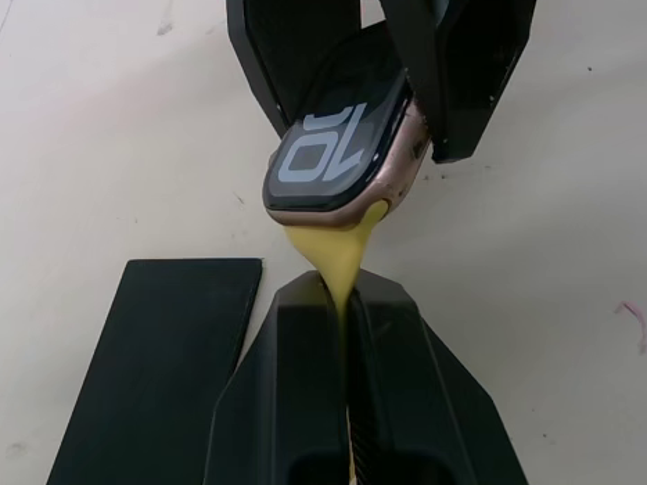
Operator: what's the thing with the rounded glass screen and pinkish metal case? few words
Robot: a smartwatch
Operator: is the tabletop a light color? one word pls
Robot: Yes
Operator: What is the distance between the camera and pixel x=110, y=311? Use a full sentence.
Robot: From the lens, pixel x=110, y=311 is about 19.4 cm away.
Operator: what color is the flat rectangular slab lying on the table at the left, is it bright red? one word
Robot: Black
